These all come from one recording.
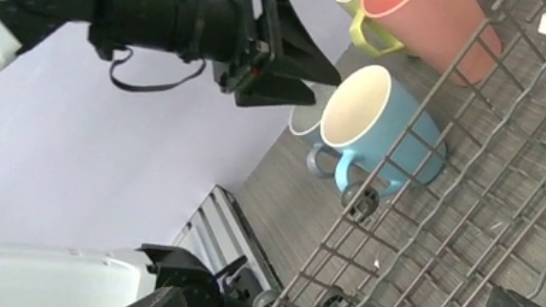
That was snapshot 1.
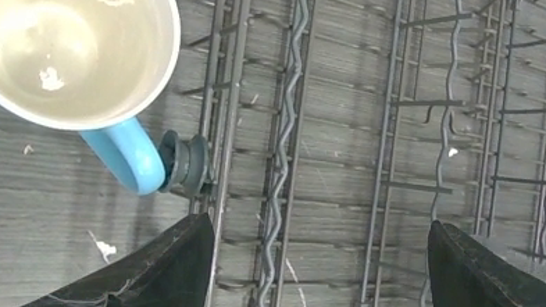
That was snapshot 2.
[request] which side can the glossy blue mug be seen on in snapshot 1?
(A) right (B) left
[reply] (A)
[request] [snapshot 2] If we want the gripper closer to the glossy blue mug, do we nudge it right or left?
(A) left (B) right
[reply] (A)
